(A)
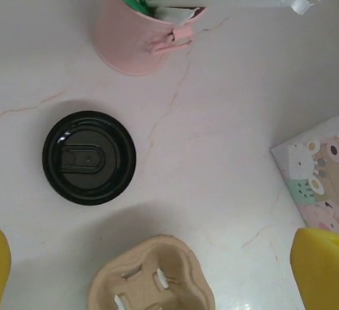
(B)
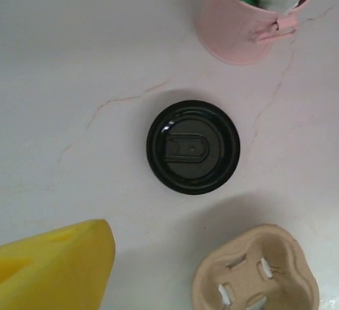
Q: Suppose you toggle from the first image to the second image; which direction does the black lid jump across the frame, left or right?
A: right
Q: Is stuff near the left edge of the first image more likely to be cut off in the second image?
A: no
